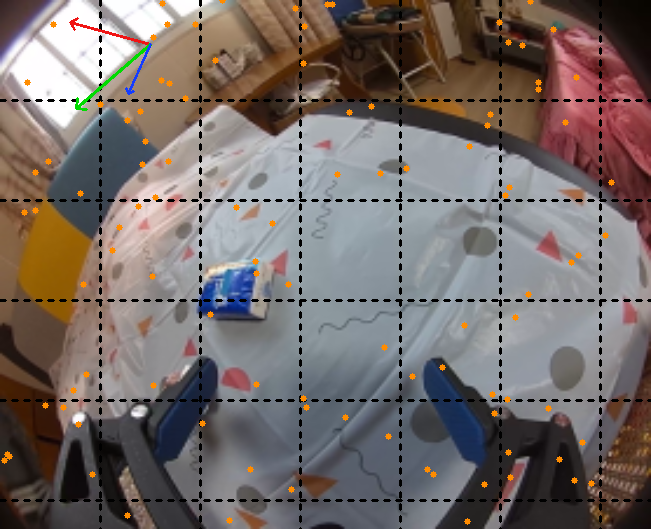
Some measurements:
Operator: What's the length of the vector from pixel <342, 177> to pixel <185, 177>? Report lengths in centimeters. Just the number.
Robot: 37.9
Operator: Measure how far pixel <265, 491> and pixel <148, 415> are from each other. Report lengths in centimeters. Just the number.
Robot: 16.5
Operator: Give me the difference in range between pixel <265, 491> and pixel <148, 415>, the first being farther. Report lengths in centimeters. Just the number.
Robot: 9.6
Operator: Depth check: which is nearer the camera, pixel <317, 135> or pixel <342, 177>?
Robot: pixel <342, 177>
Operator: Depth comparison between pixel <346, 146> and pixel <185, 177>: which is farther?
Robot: pixel <185, 177>
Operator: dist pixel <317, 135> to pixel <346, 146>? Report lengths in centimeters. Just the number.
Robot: 6.1
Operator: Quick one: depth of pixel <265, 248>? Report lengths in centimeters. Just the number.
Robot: 26.4
